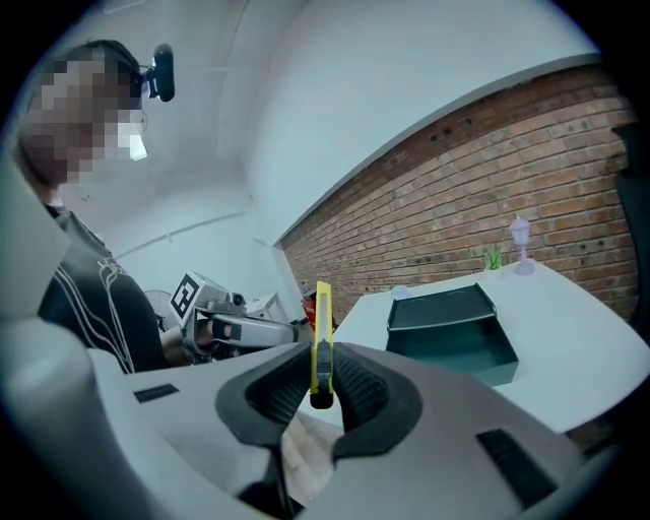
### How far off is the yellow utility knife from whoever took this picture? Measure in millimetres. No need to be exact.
114 mm

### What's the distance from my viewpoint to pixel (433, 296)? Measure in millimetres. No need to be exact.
366 mm

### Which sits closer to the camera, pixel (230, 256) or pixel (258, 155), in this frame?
pixel (258, 155)

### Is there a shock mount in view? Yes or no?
no

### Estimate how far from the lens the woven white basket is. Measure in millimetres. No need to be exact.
woven white basket not found

